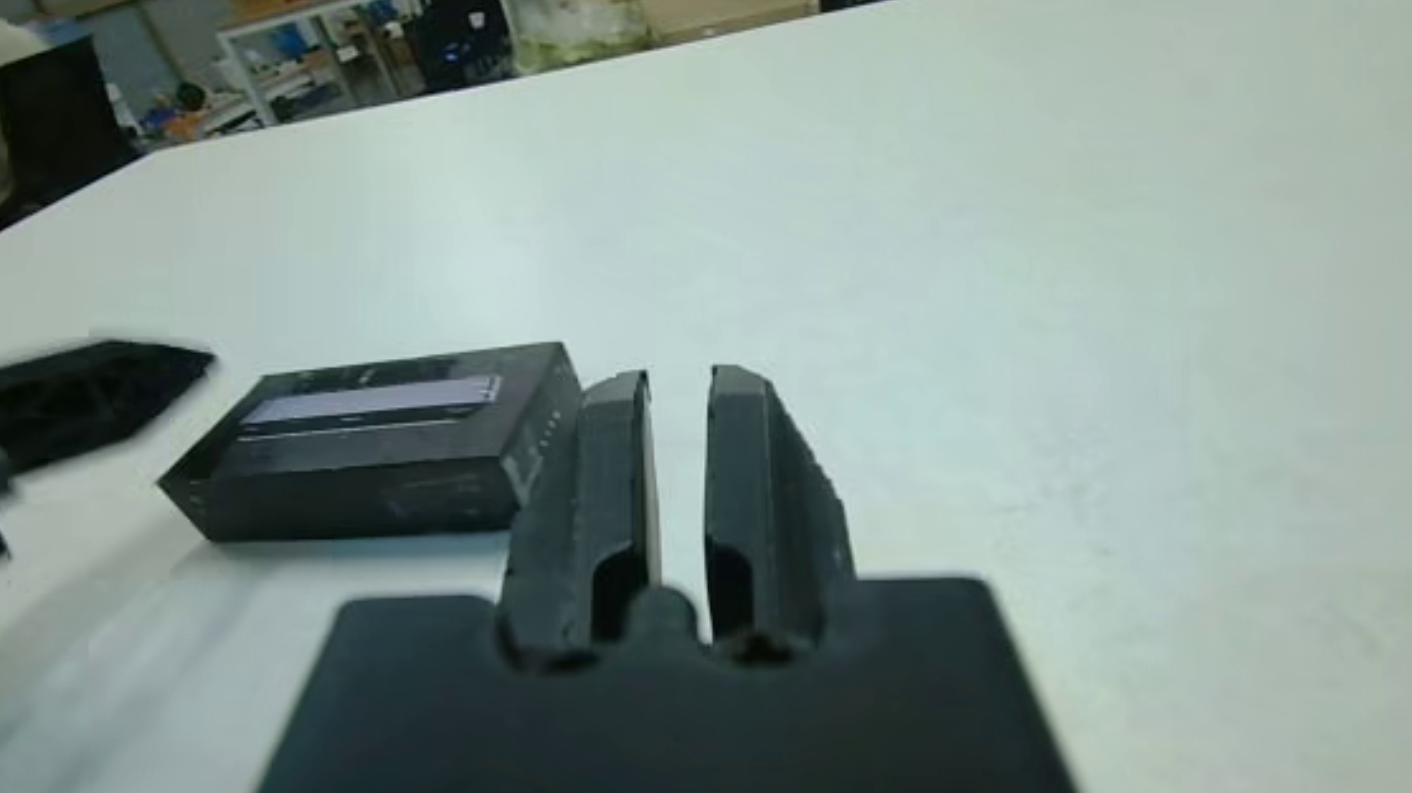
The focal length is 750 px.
In the real world, the longest dimension of the box is about 0.11 meters.
The box sits 0.20 meters from the camera.
